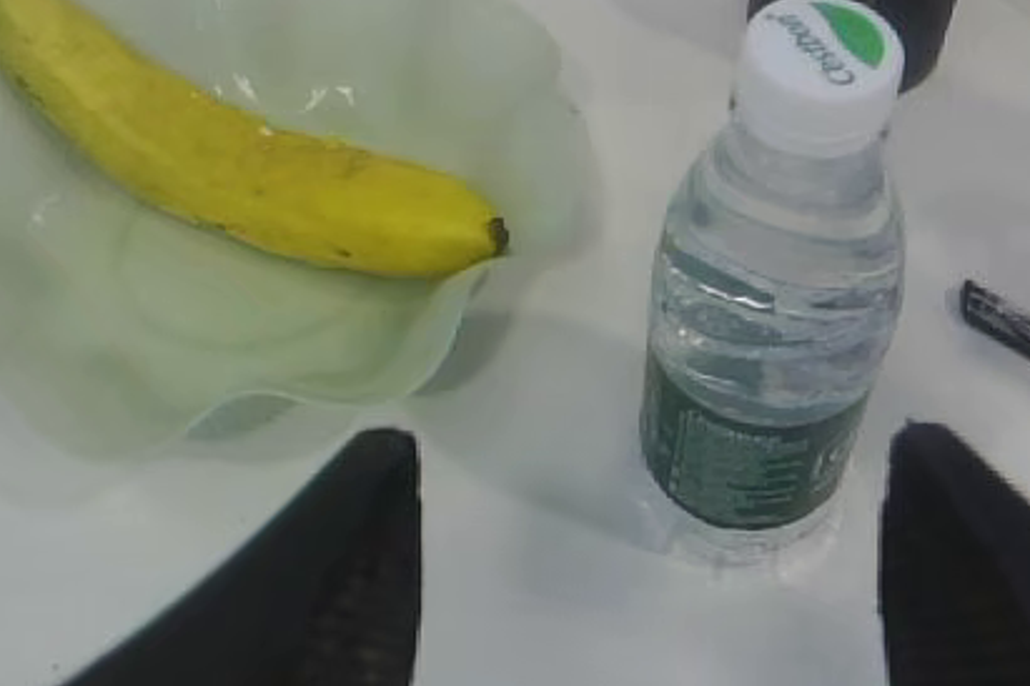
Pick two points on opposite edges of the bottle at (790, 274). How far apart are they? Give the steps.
Actual span ≈ 5.5 cm
Opposite edges: (656, 262), (901, 284)
Span in pixels = √((901 − 656)² + (284 − 262)²) = 246 px
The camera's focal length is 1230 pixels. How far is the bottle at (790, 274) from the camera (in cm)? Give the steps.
Distance from the camera = focal length × actual span ÷ span in pixels = 1230 × 5.5 ÷ 246 = 27.5 cm
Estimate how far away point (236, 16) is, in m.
0.45
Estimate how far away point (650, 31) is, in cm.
50.3
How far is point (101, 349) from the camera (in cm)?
39.0
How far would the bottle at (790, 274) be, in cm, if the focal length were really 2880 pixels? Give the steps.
Distance from the camera = focal length × actual span ÷ span in pixels = 2880 × 5.5 ÷ 246 = 64.4 cm
